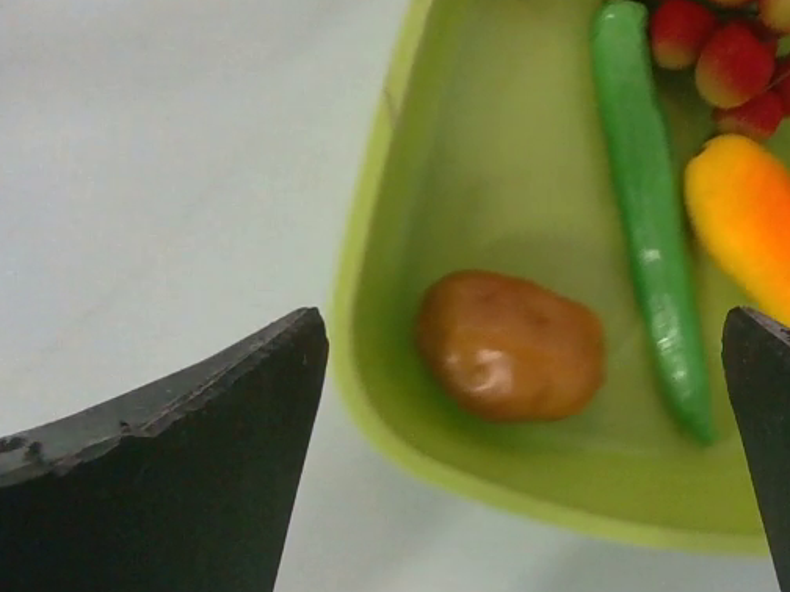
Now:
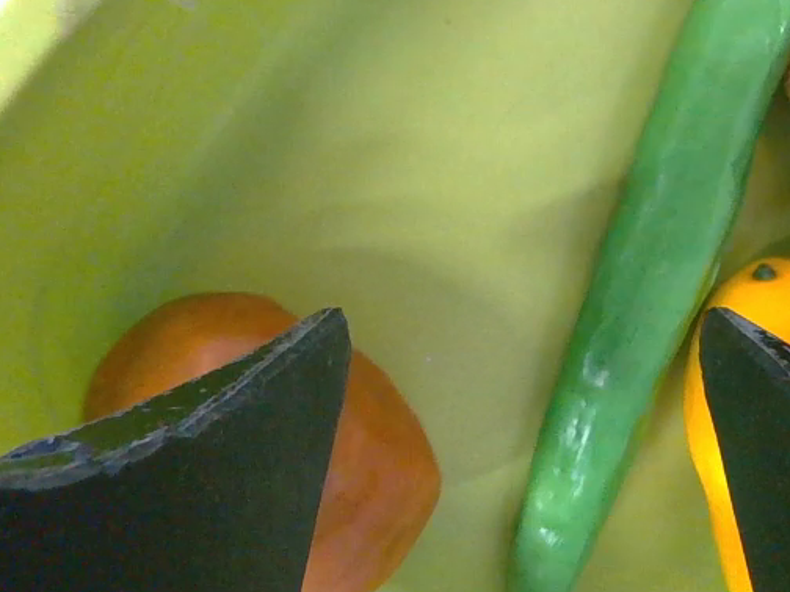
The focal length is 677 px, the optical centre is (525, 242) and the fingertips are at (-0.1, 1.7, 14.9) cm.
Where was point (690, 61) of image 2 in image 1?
[603, 70]
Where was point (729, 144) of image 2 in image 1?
[645, 99]
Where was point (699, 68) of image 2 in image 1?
[610, 71]
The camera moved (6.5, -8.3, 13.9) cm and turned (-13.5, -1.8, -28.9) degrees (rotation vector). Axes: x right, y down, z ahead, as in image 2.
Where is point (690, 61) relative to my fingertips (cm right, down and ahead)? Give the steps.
Match in image 1: (603, 70)
Lens distortion: small
With the camera's turn undone = (603, 70) rotated by (13.5, 1.8, 28.9) degrees = (753, -36)
Parallax in y = -36 - 61 = -97 px
Pixels from centre = -36 - 242 = -278 px
Depth = (focal length · move down - pixels from centre · move ahead) / parallax = (677 · (-8.3) - (-278) · 13.9) / (-97) = (-5619.1 - (-3864.2)) / (-97) = -1754.9 / (-97) = 18.1 cm
Right of the camera = (x - centre x) · depth / focal length = (690 - 525) · 18.1 / 677 = 4.4 cm
Down from the camera = (y - centre y) · depth / focal length = (61 - 242) · 18.1 / 677 = -4.8 cm
Offset = (right, down, depth) - fingertips = (4.4, -4.8, 18.1) - (-0.1, 1.7, 14.9) = (4.5, -6.5, 3.2) cm
If I closed now, would that point be between the fingertips? no
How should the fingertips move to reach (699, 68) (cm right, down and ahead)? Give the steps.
Match in image 1: (610, 71)
Lens distortion: small
With the camera's turn undone = (610, 71) rotated by (13.5, 1.8, 28.9) degrees = (759, -31)
Parallax in y = -31 - 68 = -99 px
Pixels from centre = -31 - 242 = -273 px
Depth = (focal length · move down - pixels from centre · move ahead) / parallax = (677 · (-8.3) - (-273) · 13.9) / (-99) = (-5619.1 - (-3794.7)) / (-99) = -1824.4 / (-99) = 18.4 cm
Right of the camera = (x - centre x) · depth / focal length = (699 - 525) · 18.4 / 677 = 4.7 cm
Down from the camera = (y - centre y) · depth / focal length = (68 - 242) · 18.4 / 677 = -4.7 cm
Offset = (right, down, depth) - fingertips = (4.7, -4.7, 18.4) - (-0.1, 1.7, 14.9) = (4.8, -6.4, 3.5) cm
If I closed now, would that point be between the fingertips? no
